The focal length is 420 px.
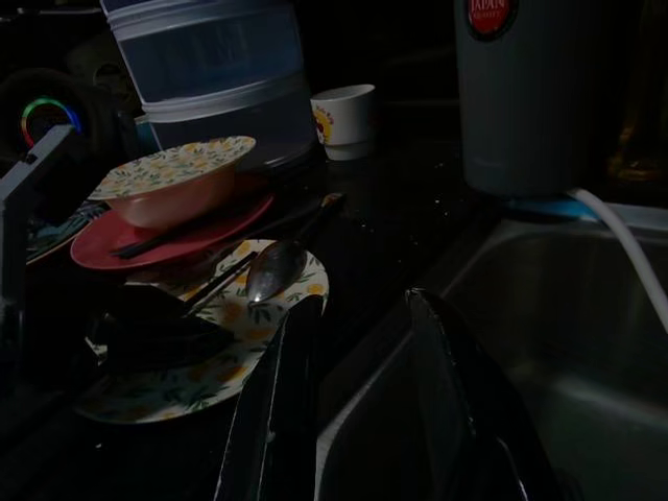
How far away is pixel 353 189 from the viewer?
1.593ft

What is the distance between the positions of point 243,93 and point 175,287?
26.8 cm

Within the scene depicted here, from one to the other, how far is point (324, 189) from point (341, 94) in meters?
0.163

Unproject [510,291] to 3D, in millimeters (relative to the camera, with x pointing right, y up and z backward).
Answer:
(167, -47, -385)

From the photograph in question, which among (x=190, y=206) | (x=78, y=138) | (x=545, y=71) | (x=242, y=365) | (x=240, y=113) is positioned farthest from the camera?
(x=240, y=113)

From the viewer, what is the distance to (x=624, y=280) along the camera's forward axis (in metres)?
0.336

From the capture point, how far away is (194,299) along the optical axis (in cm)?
32.8

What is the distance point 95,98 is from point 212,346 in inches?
19.28

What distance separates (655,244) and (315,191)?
13.05 inches

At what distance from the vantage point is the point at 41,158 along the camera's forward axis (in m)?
0.197

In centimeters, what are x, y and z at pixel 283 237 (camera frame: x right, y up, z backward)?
(-4.5, 0.4, -40.4)

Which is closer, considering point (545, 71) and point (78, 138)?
point (78, 138)

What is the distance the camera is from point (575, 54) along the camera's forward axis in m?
0.313

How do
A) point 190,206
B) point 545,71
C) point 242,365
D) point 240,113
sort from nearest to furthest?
point 242,365, point 545,71, point 190,206, point 240,113

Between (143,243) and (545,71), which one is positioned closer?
(545,71)

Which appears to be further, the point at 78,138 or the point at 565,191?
the point at 565,191

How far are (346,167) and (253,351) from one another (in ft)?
1.105

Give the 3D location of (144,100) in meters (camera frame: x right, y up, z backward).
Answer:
(-0.238, 0.180, -0.537)

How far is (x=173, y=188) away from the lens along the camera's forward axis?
1.259 feet

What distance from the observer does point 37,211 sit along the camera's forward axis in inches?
8.03

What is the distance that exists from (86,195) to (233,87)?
0.335 m

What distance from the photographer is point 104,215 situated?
475mm

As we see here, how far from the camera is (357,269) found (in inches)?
13.38
